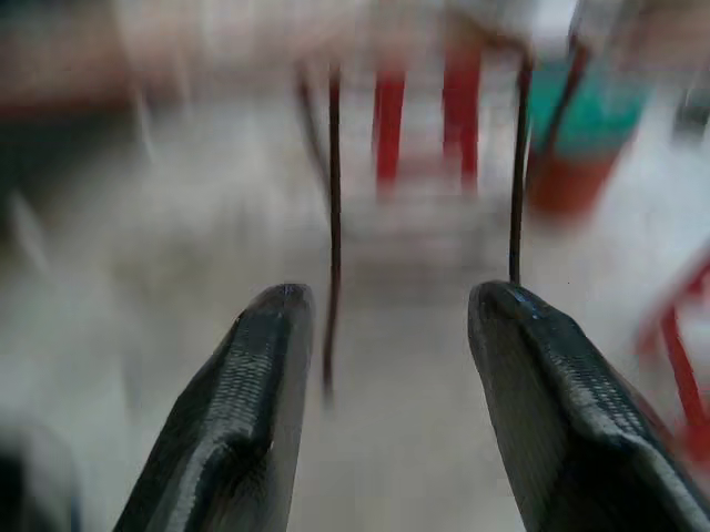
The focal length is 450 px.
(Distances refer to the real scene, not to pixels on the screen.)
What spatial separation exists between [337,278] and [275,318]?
2.884ft

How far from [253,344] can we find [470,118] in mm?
874

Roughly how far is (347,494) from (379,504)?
62mm

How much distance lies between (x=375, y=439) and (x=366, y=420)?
1.69 inches

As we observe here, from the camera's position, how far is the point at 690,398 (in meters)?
0.785

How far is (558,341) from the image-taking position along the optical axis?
0.229 feet

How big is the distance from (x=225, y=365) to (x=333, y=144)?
923 mm

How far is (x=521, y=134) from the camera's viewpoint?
34.46 inches

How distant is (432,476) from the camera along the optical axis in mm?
840

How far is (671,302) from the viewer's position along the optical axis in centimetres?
87.0

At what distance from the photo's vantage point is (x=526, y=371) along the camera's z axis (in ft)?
0.233

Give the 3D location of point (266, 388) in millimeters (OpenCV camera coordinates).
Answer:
(-13, 17, 62)

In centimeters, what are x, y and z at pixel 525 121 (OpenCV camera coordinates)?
(32.0, -27.6, 86.4)

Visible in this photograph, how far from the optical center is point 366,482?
843mm

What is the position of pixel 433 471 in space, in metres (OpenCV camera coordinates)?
(0.139, 0.396, 0.846)

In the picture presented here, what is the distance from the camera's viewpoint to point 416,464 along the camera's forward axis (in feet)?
2.805

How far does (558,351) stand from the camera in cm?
6.8
